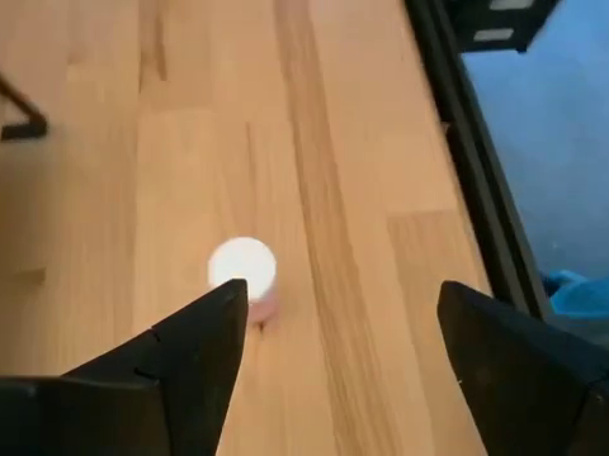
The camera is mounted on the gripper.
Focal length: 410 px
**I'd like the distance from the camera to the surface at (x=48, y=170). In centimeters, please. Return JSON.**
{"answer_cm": 24.2}

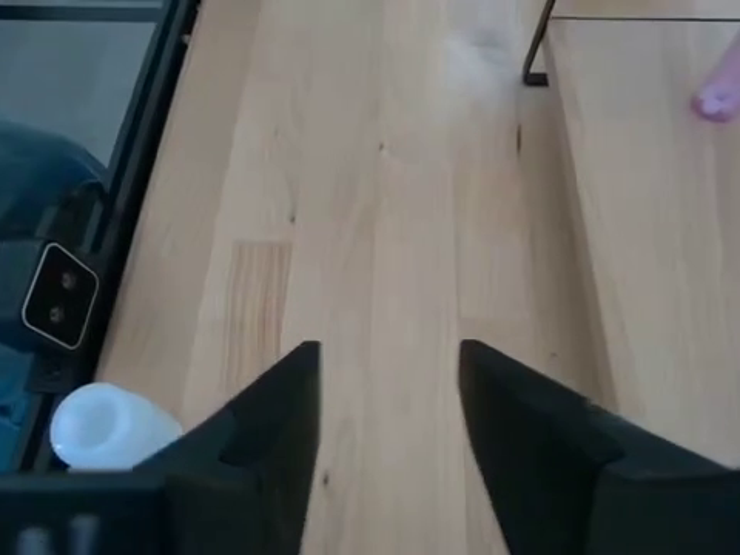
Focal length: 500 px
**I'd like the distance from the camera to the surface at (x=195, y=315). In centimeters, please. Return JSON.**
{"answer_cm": 27.3}

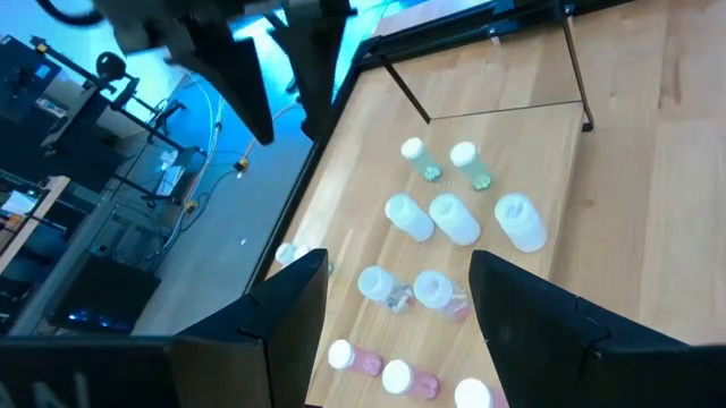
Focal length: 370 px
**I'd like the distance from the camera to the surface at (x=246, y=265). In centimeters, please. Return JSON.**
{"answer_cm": 221.9}

